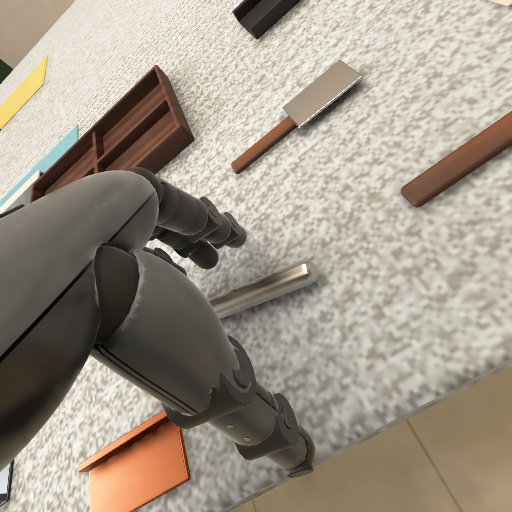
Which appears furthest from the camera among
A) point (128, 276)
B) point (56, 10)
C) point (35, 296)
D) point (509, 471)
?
point (56, 10)

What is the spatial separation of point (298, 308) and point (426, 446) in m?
0.765

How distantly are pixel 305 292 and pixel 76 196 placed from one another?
0.461ft

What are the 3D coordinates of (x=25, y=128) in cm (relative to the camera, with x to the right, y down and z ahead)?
(-48.3, -26.7, 73.3)

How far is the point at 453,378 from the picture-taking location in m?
0.149

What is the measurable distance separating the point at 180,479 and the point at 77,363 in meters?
0.161

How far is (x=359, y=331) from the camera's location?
0.177 metres

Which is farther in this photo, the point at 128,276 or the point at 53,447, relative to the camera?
the point at 53,447

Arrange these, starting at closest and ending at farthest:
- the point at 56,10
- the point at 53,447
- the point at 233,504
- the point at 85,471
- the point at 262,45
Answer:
the point at 233,504, the point at 85,471, the point at 53,447, the point at 262,45, the point at 56,10

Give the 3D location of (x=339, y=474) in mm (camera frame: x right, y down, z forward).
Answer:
(198, 518, 829)

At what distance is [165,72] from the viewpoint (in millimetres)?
458

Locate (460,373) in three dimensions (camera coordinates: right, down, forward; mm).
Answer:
(87, 50, 148)

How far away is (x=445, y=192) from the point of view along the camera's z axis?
184 millimetres

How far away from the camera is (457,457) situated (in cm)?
72.8

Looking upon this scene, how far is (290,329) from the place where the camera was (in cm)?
19.9

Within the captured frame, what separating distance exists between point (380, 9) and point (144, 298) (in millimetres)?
309

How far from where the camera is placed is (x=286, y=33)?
13.30 inches

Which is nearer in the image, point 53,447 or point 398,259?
point 398,259

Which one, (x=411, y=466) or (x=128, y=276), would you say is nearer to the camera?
(x=128, y=276)

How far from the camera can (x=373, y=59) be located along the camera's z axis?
0.257 meters

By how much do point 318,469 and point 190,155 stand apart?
33.03 inches

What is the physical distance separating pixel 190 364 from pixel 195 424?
0.028 meters

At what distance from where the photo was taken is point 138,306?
3.24 inches
